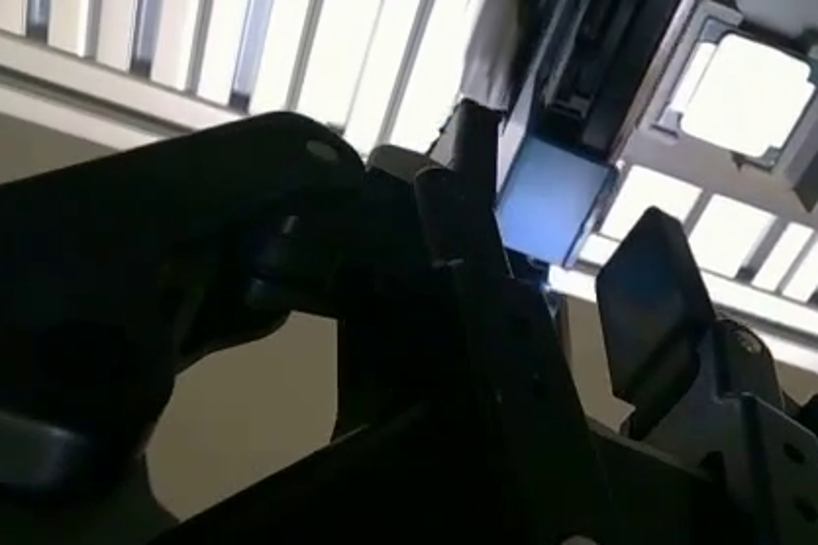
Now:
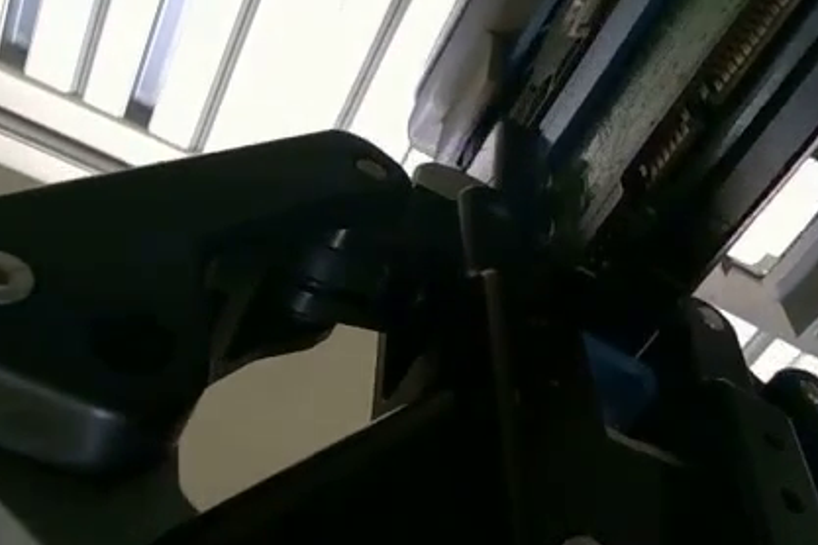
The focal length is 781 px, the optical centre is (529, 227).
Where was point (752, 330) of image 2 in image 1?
[767, 217]
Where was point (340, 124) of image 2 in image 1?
[398, 86]
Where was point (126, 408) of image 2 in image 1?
on the gripper
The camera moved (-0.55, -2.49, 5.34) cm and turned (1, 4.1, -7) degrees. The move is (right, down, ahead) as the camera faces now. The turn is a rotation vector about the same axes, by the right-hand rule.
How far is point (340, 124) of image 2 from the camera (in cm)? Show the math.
Same point in image 1: (398, 86)
Lens distortion: small
With the camera's turn undone = (398, 86) rotated by (-1, -4.1, 7) degrees = (358, 80)
Parallax in y = 80 − 124 = -44 px
Pixels from centre = 80 − 227 = -147 px
Depth = (focal length × move down − pixels from centre × move ahead) ÷ parallax = (781 × (-2.49) − (-147) × 5.34) ÷ (-44) = (-1944.69 − (-784.98)) ÷ (-44) = -1159.71 ÷ (-44) = 26.4 cm
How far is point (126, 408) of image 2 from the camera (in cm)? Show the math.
Same point in image 1: it moves with the camera, so can't triangulate
Estimated depth ≈ 6.5 cm
